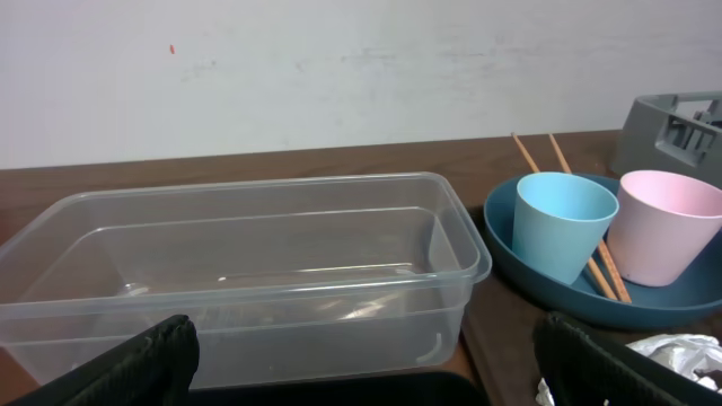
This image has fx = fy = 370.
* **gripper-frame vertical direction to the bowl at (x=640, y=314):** down
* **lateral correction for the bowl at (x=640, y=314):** right
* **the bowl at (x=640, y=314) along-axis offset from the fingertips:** 12 cm
